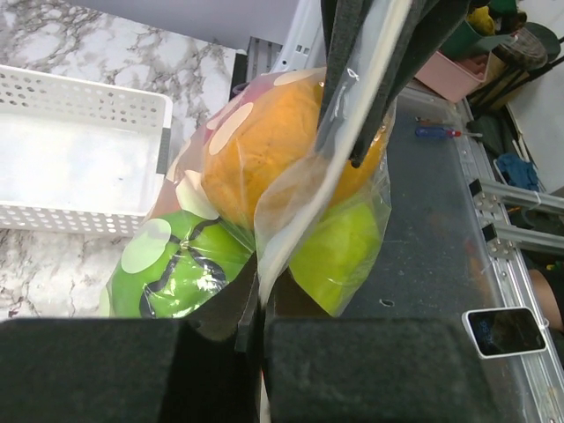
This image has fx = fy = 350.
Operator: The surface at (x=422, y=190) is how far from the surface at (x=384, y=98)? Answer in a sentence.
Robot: The actual distance between the surface at (x=384, y=98) and the surface at (x=422, y=190) is close to 669 millimeters.
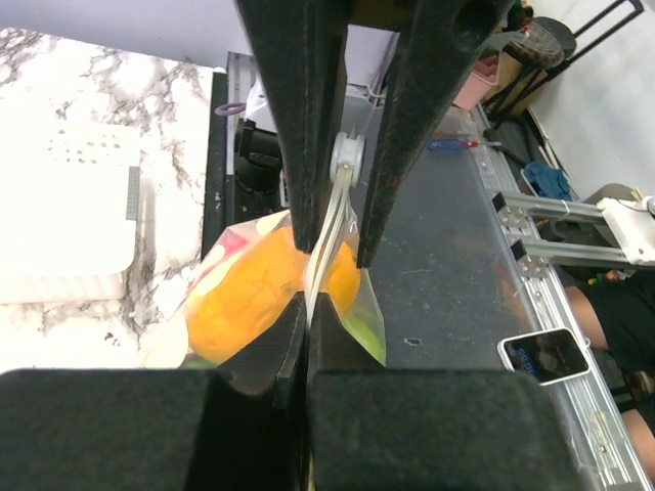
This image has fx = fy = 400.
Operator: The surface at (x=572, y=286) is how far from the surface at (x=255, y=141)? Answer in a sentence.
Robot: The actual distance between the surface at (x=255, y=141) and the surface at (x=572, y=286) is close to 771 millimeters.
